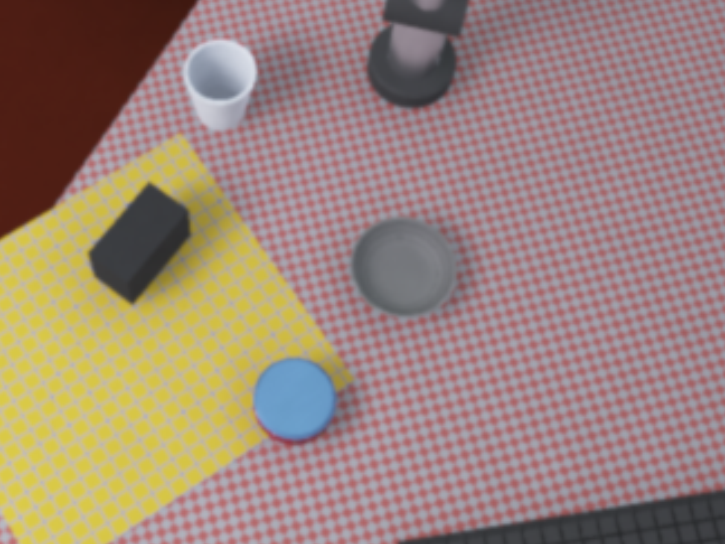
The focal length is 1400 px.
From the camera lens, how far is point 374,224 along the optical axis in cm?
152.1

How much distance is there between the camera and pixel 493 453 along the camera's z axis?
147.5 cm

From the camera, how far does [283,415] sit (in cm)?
143.1

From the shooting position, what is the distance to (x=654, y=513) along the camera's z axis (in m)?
1.454

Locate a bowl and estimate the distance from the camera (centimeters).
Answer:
(403, 267), 152.9 centimeters

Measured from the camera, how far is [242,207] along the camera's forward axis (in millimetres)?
1541

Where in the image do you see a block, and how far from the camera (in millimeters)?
(139, 242), 1434 millimeters

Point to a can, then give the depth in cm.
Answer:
(294,401), 143.6 cm

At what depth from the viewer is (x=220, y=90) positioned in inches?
62.24
